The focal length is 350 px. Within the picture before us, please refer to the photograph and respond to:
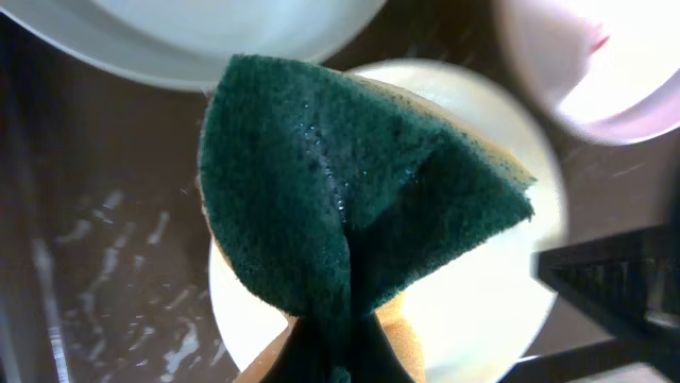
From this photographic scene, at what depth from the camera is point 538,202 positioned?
0.205 meters

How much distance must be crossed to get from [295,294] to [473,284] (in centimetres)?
15.2

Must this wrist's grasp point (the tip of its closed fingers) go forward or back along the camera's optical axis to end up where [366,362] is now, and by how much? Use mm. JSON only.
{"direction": "back", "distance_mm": 35}

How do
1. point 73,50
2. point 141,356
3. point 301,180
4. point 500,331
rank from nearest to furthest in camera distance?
point 301,180 < point 73,50 < point 141,356 < point 500,331

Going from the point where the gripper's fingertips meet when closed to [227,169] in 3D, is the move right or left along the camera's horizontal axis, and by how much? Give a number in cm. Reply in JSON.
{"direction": "left", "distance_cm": 2.6}

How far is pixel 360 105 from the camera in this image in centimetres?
8.1

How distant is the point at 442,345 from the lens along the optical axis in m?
0.202

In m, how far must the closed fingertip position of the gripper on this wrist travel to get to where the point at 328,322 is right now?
0.023

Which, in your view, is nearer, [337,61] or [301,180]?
[301,180]

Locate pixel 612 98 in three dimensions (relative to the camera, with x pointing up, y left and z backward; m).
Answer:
(0.056, -0.162, -0.204)

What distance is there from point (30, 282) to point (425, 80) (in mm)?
202

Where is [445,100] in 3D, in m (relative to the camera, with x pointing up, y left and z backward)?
(0.048, -0.055, -0.182)

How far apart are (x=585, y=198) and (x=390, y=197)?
197 mm

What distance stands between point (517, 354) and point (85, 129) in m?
0.264

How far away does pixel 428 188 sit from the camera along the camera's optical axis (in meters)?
0.080

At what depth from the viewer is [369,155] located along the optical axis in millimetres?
81

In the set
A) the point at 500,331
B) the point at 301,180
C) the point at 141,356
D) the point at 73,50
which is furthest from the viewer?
the point at 500,331

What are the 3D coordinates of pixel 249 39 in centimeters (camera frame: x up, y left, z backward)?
(6.7, 4.1, -15.1)

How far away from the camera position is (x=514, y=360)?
216mm

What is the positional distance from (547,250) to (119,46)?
0.235 m

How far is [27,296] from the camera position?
14.3 cm

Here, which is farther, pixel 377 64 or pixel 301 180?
pixel 377 64

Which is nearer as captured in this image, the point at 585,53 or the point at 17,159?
the point at 17,159

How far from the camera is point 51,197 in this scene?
0.144 m

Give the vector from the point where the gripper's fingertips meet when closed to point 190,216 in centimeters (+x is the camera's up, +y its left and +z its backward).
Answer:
(2.2, 6.9, -6.4)

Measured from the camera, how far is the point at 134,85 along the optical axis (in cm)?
14.6
